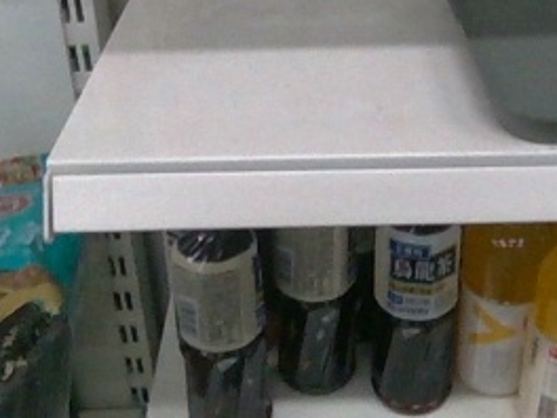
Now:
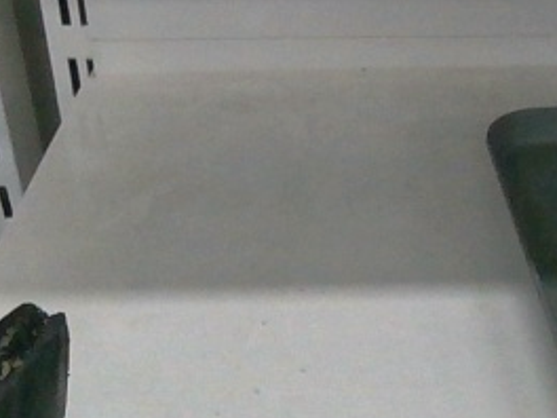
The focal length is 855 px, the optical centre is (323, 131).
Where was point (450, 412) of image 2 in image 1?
[405, 91]
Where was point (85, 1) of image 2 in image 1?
out of view
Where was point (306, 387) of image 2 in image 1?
[318, 84]
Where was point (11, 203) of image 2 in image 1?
[91, 56]
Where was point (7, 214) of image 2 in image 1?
[88, 63]
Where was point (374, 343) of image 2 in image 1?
[360, 67]
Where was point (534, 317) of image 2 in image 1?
[462, 56]
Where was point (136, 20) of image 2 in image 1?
out of view
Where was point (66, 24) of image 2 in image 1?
out of view
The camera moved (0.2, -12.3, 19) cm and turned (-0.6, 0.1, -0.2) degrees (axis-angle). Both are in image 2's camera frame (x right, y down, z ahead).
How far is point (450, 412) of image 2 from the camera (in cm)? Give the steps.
Same point in image 1: (405, 91)
Lens distortion: small
With the camera's turn undone = (405, 91) rotated by (0.6, -0.1, 0.2) degrees = (404, 82)
Disparity in y = 82 - 412 = -330 px
Pixels from centre = 82 - 131 = -49 px
Depth = (focal length * move down - pixels from centre * move ahead) / disparity = (855 * (-12.3) - (-49) * 19) / (-330) = (-10516.5 - (-931)) / (-330) = -9585.5 / (-330) = 29.0 cm
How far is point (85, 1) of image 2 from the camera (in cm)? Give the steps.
Same point in image 1: out of view, so can't triangulate
Depth by eye: about 50.2 cm
